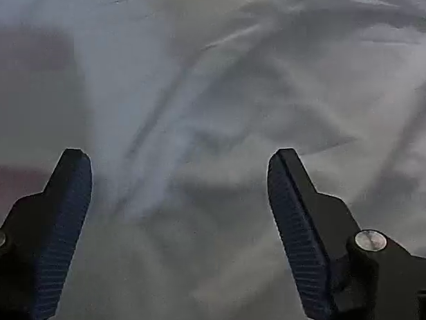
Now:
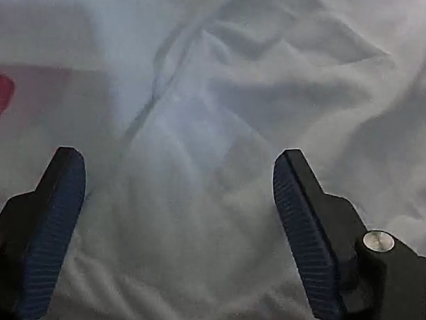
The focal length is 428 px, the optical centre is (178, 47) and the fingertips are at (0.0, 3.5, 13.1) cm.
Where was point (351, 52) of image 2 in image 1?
[322, 140]
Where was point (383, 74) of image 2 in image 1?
[354, 162]
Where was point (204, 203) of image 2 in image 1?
[170, 299]
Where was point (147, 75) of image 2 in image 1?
[118, 174]
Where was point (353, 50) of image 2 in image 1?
[324, 137]
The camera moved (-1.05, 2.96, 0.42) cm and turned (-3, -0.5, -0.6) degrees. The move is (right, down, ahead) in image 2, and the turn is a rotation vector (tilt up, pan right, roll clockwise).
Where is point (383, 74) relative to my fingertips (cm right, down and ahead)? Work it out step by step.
Same point in image 1: (354, 162)
Lens distortion: too large to triangulate
Estimated depth ≈ 16.7 cm
Right of the camera ≈ 8.8 cm
Down from the camera ≈ 1.2 cm
From the fingertips = (right, down, depth) − fingertips = (8.8, 1.2, 16.7) − (0.0, 3.5, 13.1) = (8.8, -2.3, 3.6) cm
If I closed now, would that point be between the fingertips? no
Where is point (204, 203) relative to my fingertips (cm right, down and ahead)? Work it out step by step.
Same point in image 1: (170, 299)
Lens distortion: too large to triangulate
Estimated depth ≈ 12.3 cm
Right of the camera ≈ 0.8 cm
Down from the camera ≈ 4.7 cm
From the fingertips = (right, down, depth) − fingertips = (0.8, 4.7, 12.3) − (0.0, 3.5, 13.1) = (0.8, 1.2, -0.8) cm
If I closed now, would that point be between the fingertips? maybe
